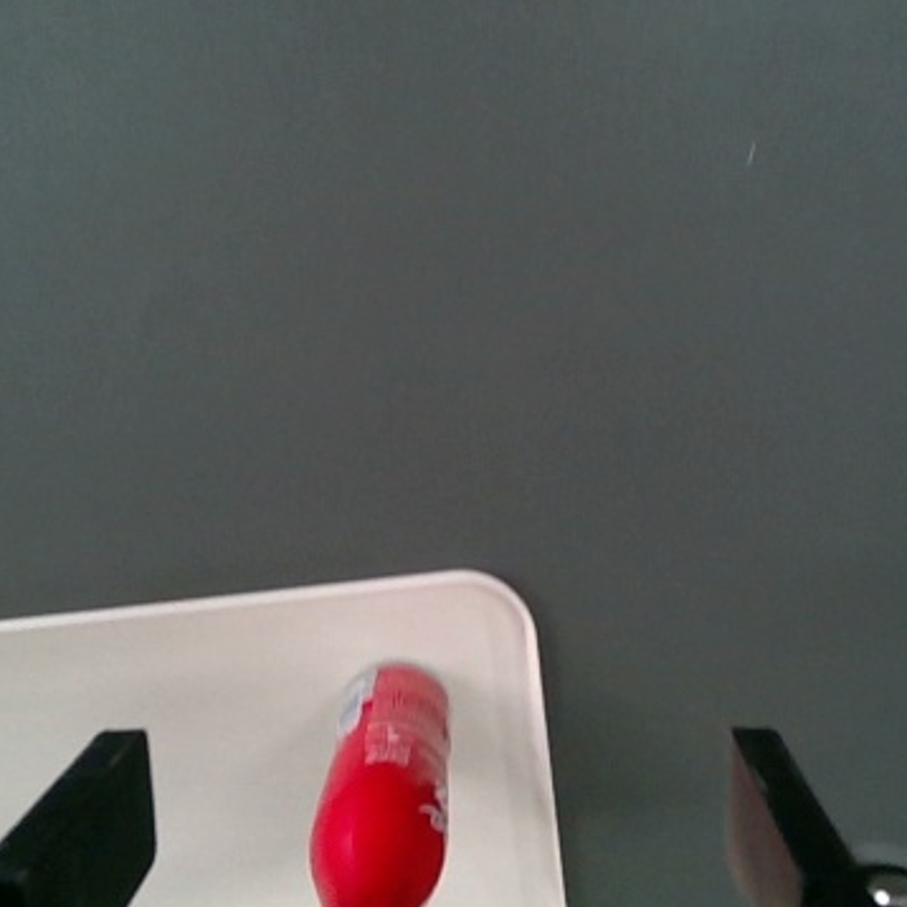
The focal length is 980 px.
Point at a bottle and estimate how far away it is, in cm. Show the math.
Pixel: (381, 814)
Edge pixels: (313, 839), (444, 843)
Size in pixels = √((444 - 313)² + (843 - 839)²) = 131 px
Real size ≈ 4.7 cm
Distance from the camera = focal length · real size / size in pixels = 980 · 4.7 / 131 = 35.2 cm
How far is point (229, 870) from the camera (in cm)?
47.4
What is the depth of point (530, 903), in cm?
48.6
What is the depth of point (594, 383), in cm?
44.3
